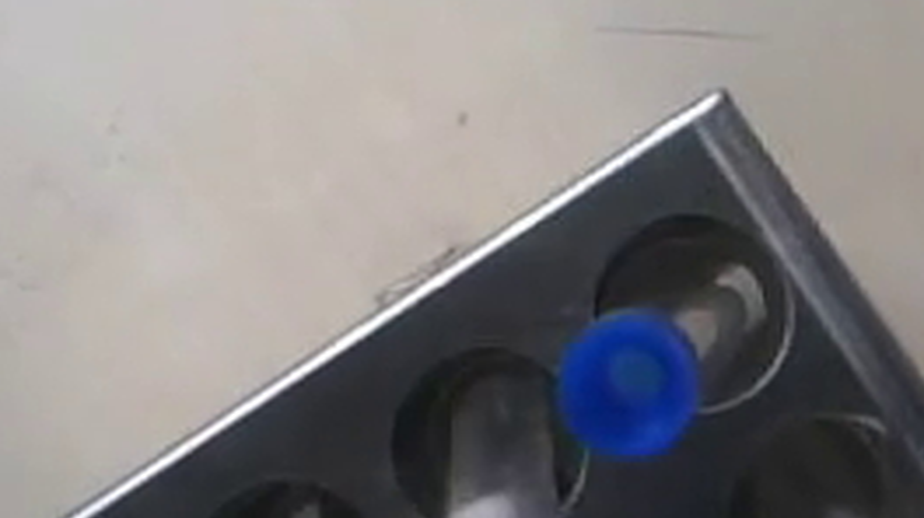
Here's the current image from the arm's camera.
If the photo were rotated 360 degrees, which side would the blue cap located at 635,365 end up on, left or right?
right
If only the right half of the picture were kept, would the blue cap located at 635,365 be cropped out?
no
